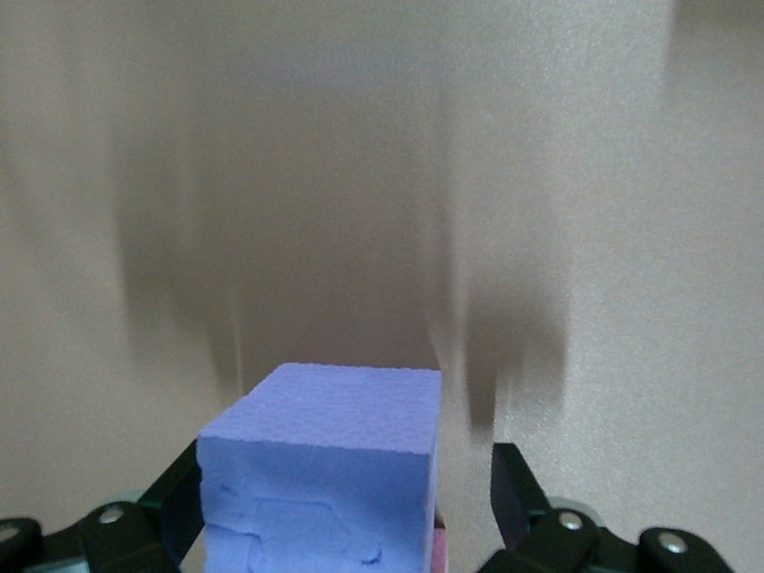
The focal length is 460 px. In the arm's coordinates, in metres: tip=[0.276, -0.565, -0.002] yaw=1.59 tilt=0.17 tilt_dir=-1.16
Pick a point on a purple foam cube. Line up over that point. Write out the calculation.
Purple foam cube: pixel (320, 473)
Where the gripper would land: (356, 466)
Error right in the picture ~ 0.004 m
Error up in the picture ~ 0.027 m
Picture right, in the arm's axes = (cos(yaw), sin(yaw)) = (cos(1.59), sin(1.59)) = (-0.019, 1.000)
Picture up, in the arm's axes = (-sin(yaw), cos(yaw)) = (-1.000, -0.019)
Move = error right * picture right + error up * picture up = 0.004 * (-0.019, 1.000) + 0.027 * (-1.000, -0.019) = (-0.027, 0.003) m
Goal = tip + move = (0.276, -0.565) + (-0.027, 0.003) = (0.249, -0.562) m
Distance to move = sqrt((-0.027)**2 + 0.003**2) = 0.027 m
Lined up before the move (within 0.02 m)? 0.027 >= 0.02, so no
